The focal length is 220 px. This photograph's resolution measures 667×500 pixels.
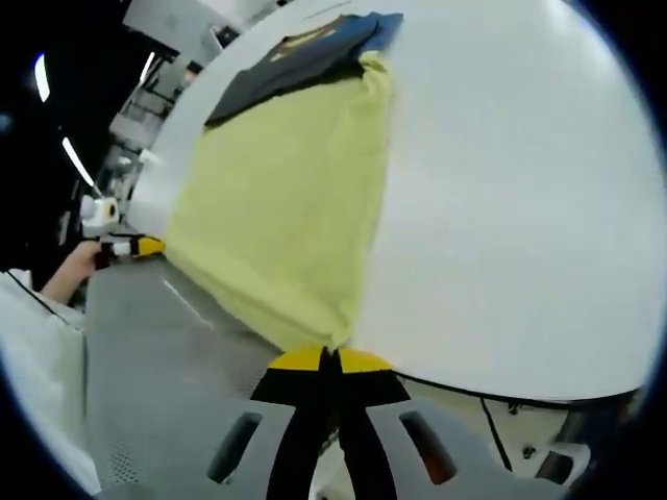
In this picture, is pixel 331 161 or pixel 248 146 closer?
pixel 331 161

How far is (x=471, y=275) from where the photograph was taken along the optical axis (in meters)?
0.087

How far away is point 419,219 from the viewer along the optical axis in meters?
0.106

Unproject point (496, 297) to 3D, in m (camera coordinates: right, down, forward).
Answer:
(0.076, 0.021, 0.079)

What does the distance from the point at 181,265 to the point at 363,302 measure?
0.824ft

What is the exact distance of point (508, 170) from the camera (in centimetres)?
8.3

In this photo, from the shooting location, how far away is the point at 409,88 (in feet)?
0.402

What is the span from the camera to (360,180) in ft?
0.417

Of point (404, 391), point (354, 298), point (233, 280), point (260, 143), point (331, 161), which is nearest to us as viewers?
point (404, 391)

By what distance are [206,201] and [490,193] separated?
27.8 centimetres

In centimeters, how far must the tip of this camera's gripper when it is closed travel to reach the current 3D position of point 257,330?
7.2

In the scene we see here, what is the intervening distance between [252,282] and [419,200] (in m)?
0.129

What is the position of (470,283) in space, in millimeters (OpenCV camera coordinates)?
(65, 15, 87)

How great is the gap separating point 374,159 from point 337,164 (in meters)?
0.025

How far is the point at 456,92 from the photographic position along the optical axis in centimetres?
10.2

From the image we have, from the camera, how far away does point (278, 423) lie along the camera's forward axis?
5.2cm

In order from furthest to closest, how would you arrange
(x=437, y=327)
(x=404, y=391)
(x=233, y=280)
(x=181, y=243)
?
1. (x=181, y=243)
2. (x=233, y=280)
3. (x=437, y=327)
4. (x=404, y=391)

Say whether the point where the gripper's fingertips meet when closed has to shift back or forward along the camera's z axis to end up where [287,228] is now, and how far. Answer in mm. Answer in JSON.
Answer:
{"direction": "forward", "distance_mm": 25}

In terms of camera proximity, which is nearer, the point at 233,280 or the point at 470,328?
the point at 470,328

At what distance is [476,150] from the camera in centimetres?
9.3

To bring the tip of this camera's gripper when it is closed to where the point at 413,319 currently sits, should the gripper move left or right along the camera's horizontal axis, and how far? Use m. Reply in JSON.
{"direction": "right", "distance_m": 0.029}

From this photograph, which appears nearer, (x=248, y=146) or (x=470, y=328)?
(x=470, y=328)

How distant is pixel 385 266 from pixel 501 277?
60mm

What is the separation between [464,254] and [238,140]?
0.258 metres

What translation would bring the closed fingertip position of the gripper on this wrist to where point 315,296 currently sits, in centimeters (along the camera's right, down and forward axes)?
(-2.0, -2.8, 0.2)

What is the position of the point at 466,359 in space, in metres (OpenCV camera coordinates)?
(0.064, 0.051, 0.080)

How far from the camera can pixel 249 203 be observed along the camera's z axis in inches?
7.26
